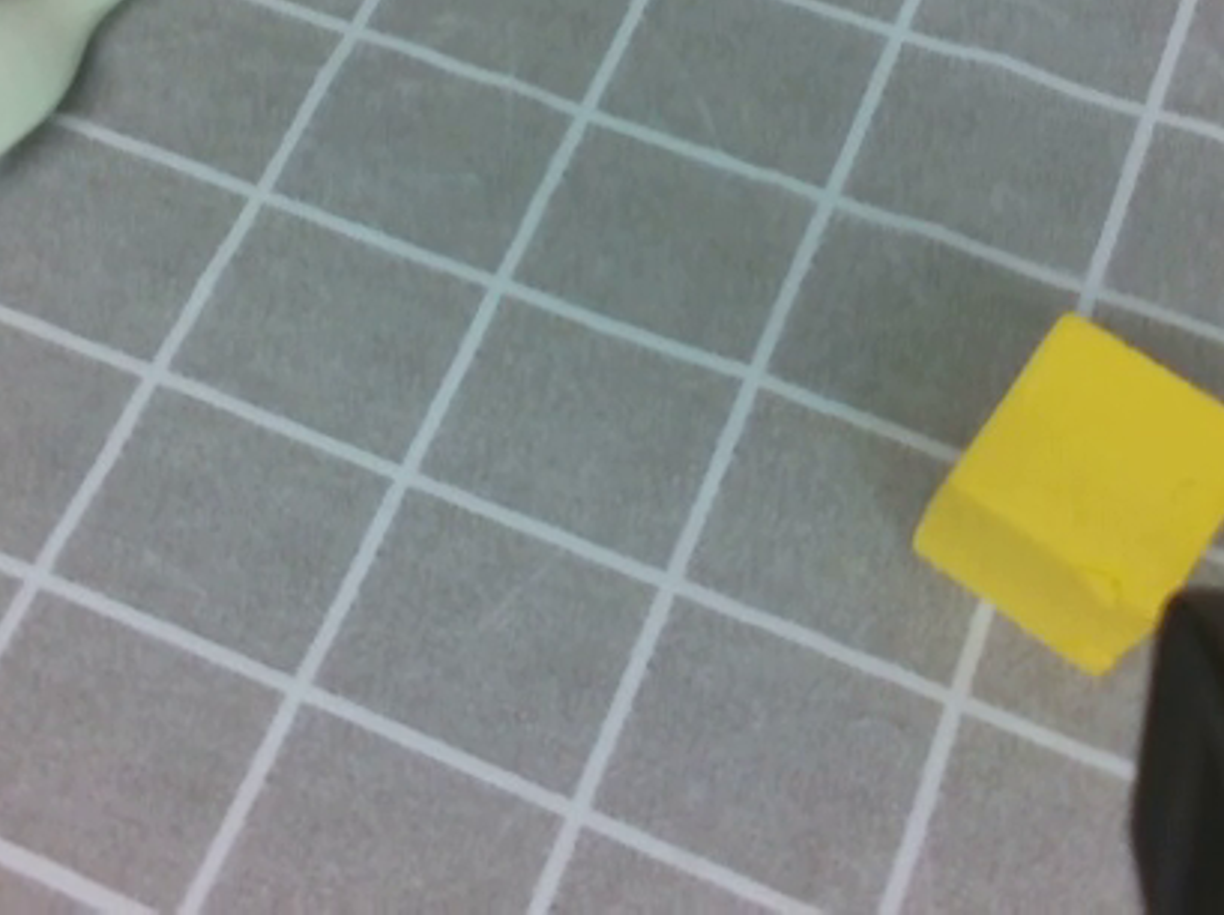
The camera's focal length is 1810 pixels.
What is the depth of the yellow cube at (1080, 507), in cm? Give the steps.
True size ≈ 4.7 cm
Endpoints: (1006, 616), (1171, 374)
Apparent size = √((1171 - 1006)² + (616 - 374)²) = 293 px
Depth = focal length · true size / apparent size = 1810 · 4.7 / 293 = 29.0 cm
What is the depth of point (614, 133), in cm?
33.3
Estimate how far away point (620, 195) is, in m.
0.327
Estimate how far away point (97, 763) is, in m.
0.283
